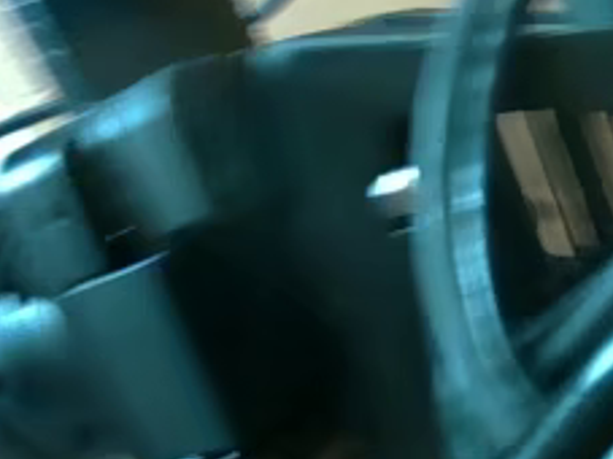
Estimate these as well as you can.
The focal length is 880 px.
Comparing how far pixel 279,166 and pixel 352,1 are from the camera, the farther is pixel 352,1.
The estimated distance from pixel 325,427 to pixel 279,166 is 4.0 cm.
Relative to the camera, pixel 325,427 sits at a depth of 13.0 cm.
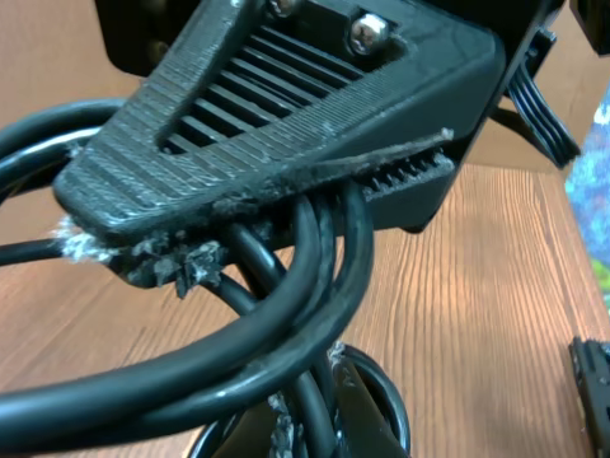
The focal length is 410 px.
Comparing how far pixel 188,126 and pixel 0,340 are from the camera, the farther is pixel 0,340.
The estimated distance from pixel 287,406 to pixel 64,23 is 74.6 cm.
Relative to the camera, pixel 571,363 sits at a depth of 43.9 cm.
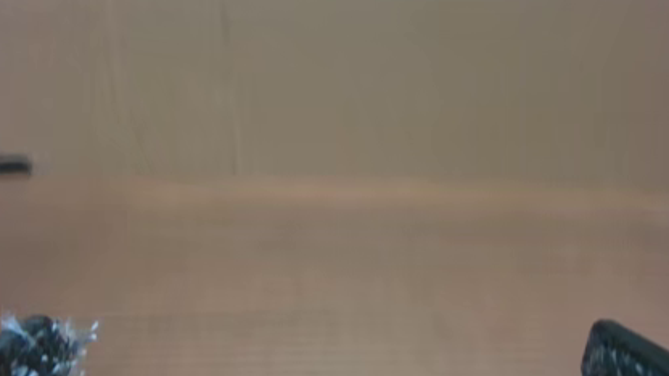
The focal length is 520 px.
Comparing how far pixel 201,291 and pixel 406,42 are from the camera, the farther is pixel 406,42.
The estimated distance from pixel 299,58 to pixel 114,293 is 31.5 cm.
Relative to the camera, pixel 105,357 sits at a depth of 38.0 cm.
